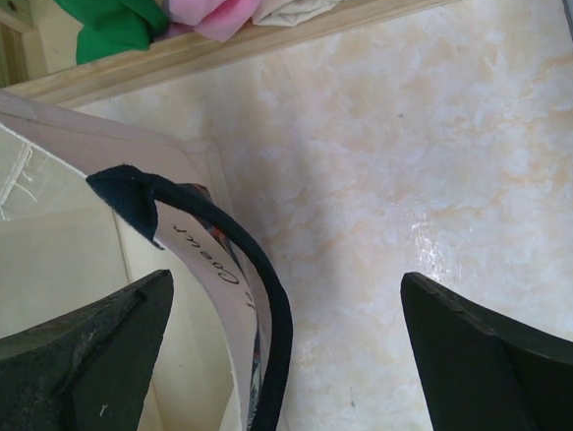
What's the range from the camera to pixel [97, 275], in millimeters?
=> around 400mm
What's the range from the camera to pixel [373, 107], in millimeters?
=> around 385mm
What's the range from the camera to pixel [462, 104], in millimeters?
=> around 371mm
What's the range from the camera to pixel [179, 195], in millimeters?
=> around 183mm
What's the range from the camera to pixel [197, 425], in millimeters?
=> around 404mm
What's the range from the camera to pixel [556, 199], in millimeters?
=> around 355mm
